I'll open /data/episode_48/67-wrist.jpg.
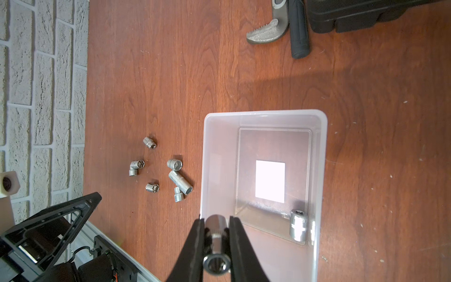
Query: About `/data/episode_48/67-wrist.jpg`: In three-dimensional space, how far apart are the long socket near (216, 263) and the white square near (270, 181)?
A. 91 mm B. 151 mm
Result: B
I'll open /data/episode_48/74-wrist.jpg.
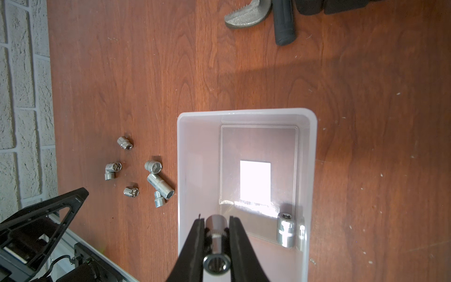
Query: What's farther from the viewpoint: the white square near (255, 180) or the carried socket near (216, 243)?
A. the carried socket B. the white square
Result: B
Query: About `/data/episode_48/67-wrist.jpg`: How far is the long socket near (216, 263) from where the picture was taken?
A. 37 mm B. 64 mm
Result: B
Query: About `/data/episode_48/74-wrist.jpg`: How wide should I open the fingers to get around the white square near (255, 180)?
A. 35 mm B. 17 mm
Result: A
